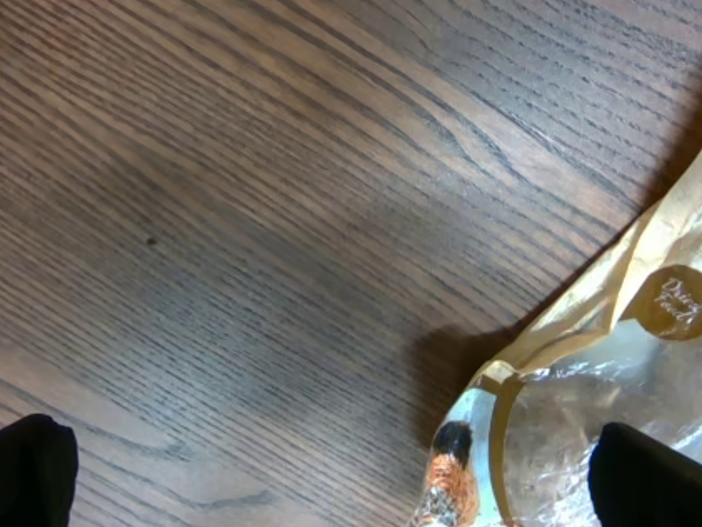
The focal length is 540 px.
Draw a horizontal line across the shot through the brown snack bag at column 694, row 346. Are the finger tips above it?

no

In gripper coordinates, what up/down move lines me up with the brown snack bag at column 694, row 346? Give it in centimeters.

down: 2.1 cm

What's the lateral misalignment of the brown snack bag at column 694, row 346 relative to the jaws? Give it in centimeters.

right: 10.9 cm

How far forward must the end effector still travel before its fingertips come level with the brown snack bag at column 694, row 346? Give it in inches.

2.4 in

